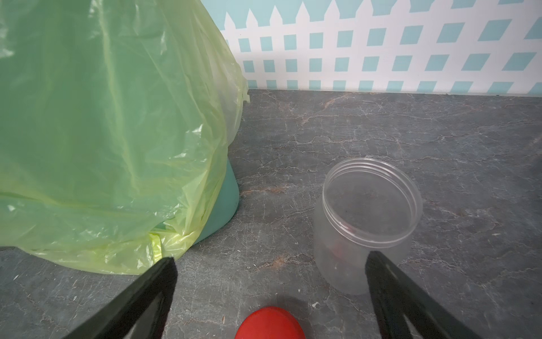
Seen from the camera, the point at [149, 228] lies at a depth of 6.6 in.
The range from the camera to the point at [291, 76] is 19.8 in.
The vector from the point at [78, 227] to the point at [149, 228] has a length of 1.8 in.
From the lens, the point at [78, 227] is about 5.3 in away.
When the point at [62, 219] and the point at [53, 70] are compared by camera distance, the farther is the point at [62, 219].
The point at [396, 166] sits 11.6 in from the camera.
